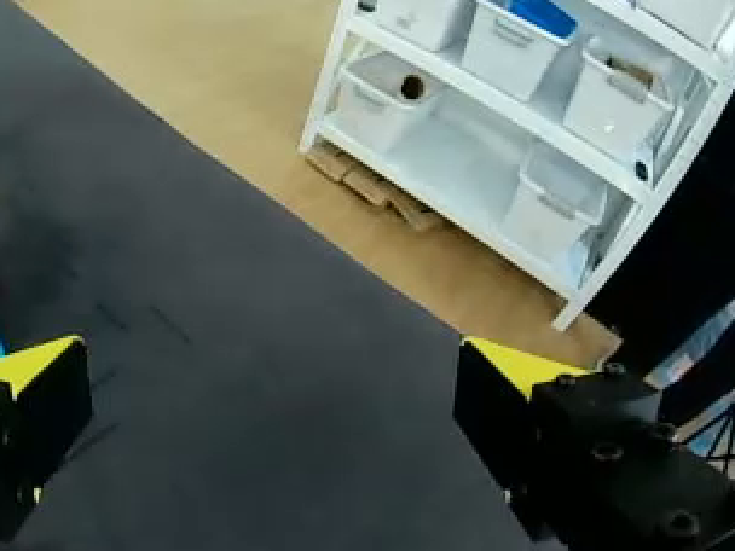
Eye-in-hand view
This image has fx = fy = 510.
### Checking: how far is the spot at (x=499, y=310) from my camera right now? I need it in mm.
about 1606 mm

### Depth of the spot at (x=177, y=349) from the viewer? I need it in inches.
about 14.6 in

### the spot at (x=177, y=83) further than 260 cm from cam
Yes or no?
no

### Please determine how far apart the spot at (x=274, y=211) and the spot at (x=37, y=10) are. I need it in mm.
about 2458 mm

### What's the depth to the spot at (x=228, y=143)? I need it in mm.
about 1725 mm

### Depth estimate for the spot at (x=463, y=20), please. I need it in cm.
about 138.8 cm

